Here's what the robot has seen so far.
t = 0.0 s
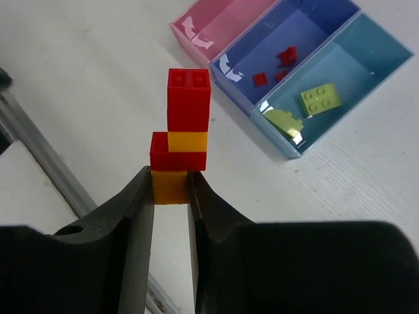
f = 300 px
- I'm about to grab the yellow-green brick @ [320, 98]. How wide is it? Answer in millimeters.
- 31 millimeters.
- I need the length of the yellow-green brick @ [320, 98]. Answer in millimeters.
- 46 millimeters.
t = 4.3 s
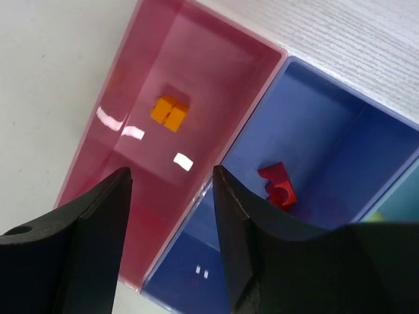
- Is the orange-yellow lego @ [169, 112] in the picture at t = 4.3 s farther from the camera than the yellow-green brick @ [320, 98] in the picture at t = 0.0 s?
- No.
